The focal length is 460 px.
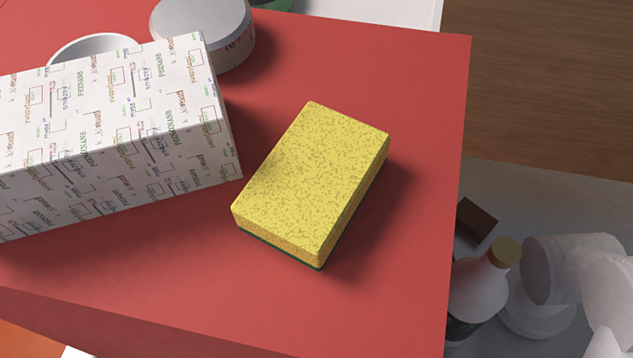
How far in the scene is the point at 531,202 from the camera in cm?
83.2

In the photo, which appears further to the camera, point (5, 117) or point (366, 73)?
point (366, 73)

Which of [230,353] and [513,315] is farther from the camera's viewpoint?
[513,315]

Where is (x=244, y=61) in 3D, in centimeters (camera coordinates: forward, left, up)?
(40.1, 6.2, 10.2)

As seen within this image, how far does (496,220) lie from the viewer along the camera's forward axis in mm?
784

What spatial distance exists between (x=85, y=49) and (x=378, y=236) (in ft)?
0.967

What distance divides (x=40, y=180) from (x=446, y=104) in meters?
0.290

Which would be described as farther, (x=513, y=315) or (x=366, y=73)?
(x=513, y=315)

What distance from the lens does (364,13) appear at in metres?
0.552

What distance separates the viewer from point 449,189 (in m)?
0.330

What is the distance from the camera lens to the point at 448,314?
23.42 inches

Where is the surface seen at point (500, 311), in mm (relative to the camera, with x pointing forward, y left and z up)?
(716, -284, -205)

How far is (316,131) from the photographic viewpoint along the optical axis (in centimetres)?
32.1

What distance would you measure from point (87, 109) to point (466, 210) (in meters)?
0.653

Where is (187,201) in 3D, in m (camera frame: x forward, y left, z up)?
(0.333, 0.092, -0.016)

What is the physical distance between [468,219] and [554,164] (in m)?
0.593

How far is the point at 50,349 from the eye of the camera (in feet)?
4.752

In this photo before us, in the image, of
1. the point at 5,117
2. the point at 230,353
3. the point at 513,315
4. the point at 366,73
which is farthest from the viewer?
the point at 513,315

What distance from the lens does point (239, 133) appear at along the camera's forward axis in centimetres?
36.2

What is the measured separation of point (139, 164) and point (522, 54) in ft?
2.905

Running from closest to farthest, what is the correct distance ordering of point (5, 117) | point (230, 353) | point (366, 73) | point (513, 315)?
point (5, 117)
point (230, 353)
point (366, 73)
point (513, 315)

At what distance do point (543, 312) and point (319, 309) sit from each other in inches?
20.42

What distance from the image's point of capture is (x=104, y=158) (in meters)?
0.279
